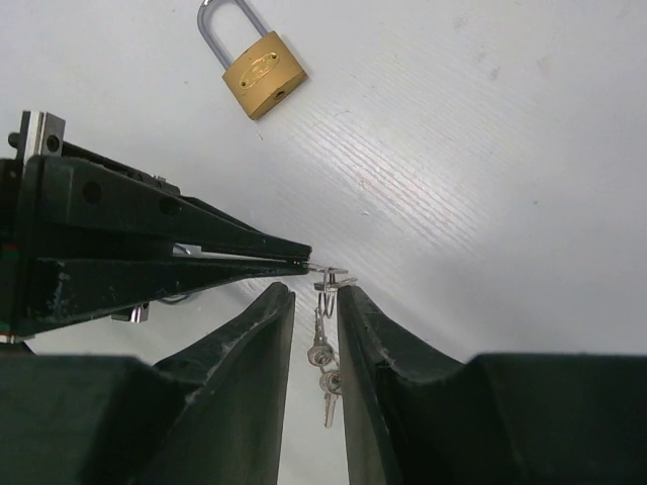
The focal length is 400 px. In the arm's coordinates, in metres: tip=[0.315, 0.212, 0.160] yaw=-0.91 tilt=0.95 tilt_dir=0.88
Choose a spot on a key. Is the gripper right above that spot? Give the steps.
Key: at (331, 398)
Spot straight below the gripper: (374, 274)
Gap right in the image ≈ -0.032 m
Gap up in the image ≈ -0.093 m
Image right, in the arm's axes = (cos(yaw), sin(yaw)) = (cos(-0.91), sin(-0.91)) = (0.614, -0.790)
Image up, in the arm's axes = (-sin(yaw), cos(yaw)) = (0.790, 0.614)
Move = gap right × image right + gap up × image up = -0.032 × (0.614, -0.790) + (-0.093) × (0.790, 0.614) = (-0.093, -0.032) m
Goal = tip + move = (0.315, 0.212) + (-0.093, -0.032) = (0.222, 0.180) m
Length of the move = √((-0.093)² + (-0.032)²) = 0.098 m
Lined up (within 0.02 m)? 0.098 ≥ 0.02, so no
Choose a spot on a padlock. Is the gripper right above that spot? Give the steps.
Padlock: at (266, 73)
Spot straight below the gripper: (374, 274)
Gap right in the image ≈ -0.081 m
Gap up in the image ≈ 0.154 m
Image right, in the arm's axes = (cos(yaw), sin(yaw)) = (cos(-0.91), sin(-0.91)) = (0.614, -0.790)
Image up, in the arm's axes = (-sin(yaw), cos(yaw)) = (0.790, 0.614)
Move = gap right × image right + gap up × image up = -0.081 × (0.614, -0.790) + 0.154 × (0.790, 0.614) = (0.072, 0.159) m
Goal = tip + move = (0.315, 0.212) + (0.072, 0.159) = (0.387, 0.371) m
Length of the move = √(0.072² + 0.159²) = 0.175 m
Lined up (within 0.02 m)? 0.175 ≥ 0.02, so no
